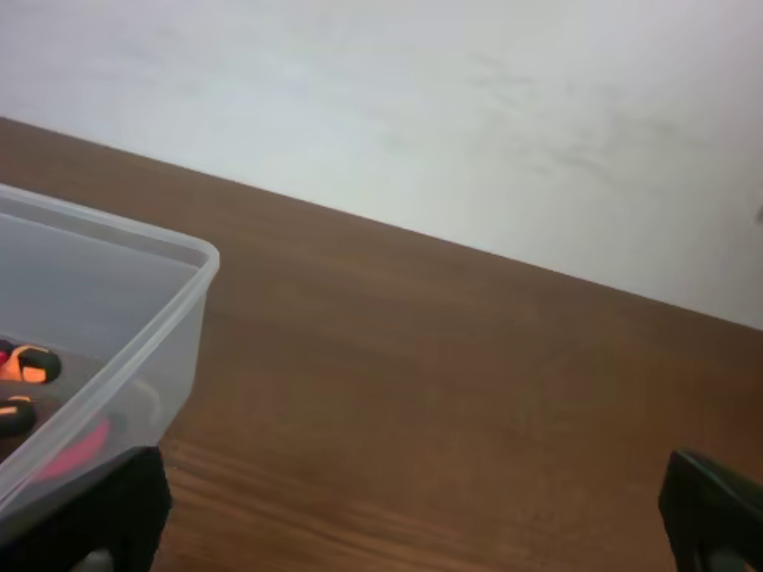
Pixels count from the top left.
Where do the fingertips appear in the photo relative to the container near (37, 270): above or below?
Below.

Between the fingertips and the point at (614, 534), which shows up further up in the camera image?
The fingertips.

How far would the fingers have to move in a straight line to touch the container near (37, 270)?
30.0 cm.

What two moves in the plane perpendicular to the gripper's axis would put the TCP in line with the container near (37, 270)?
Left by 21.8 cm, then down by 4.5 cm.

